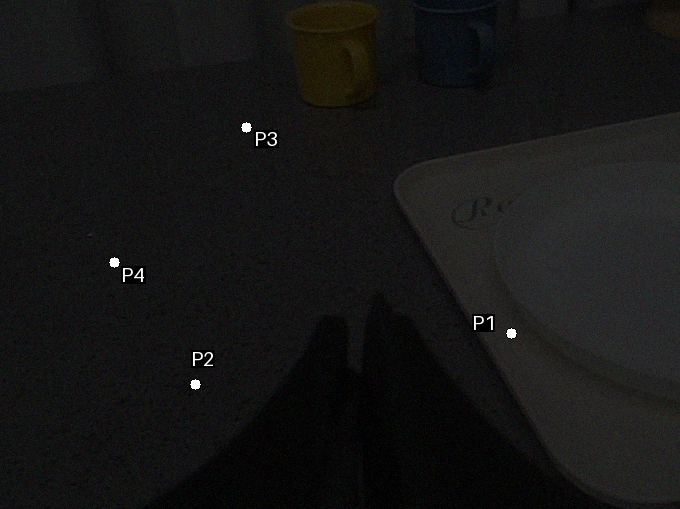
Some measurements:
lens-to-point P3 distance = 23 inches
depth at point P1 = 14 inches
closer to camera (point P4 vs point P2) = point P2
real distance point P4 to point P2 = 5 inches
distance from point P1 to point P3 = 12 inches
